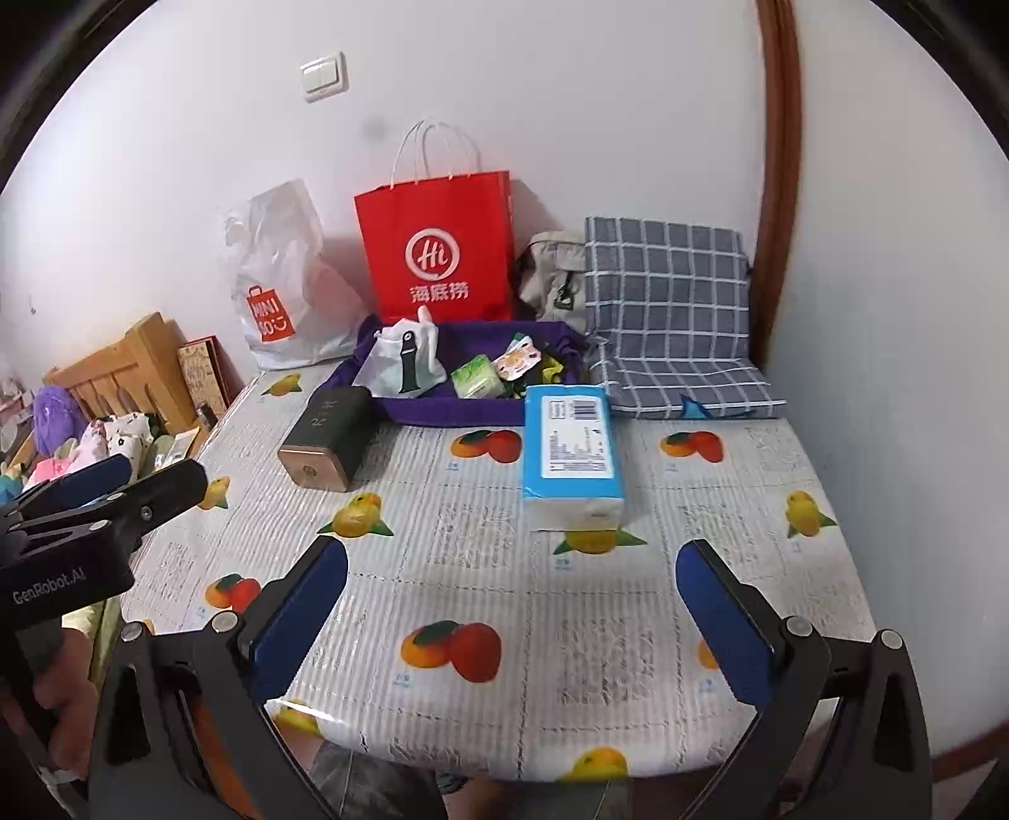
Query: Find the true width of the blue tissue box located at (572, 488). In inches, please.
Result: approx. 3.4 in
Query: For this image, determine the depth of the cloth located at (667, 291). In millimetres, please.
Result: approx. 512 mm
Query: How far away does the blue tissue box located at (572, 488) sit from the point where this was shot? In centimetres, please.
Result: approx. 33.1 cm
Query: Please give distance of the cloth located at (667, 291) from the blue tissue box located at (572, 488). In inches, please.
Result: approx. 14.0 in
